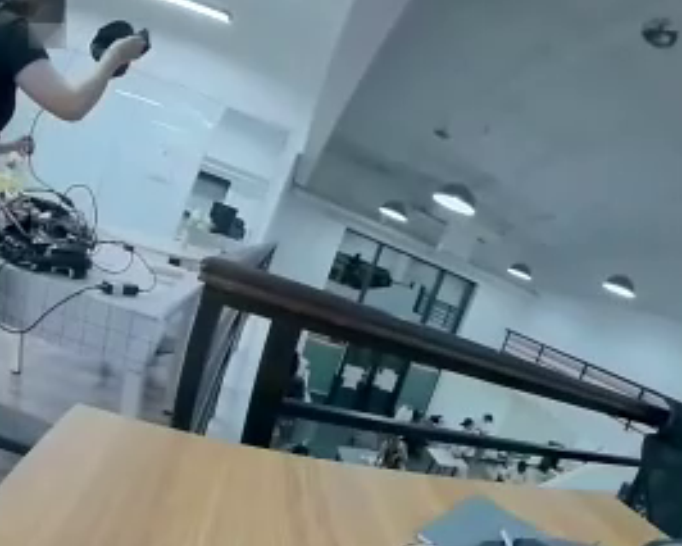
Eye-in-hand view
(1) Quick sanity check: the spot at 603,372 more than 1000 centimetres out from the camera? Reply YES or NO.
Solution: NO
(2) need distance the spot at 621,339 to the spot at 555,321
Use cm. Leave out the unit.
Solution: 112.0
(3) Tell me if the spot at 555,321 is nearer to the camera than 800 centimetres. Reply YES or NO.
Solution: YES
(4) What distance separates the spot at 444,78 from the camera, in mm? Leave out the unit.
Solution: 3641
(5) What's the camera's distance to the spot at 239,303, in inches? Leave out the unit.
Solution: 29.7
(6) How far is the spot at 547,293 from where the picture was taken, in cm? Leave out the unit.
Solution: 565.7
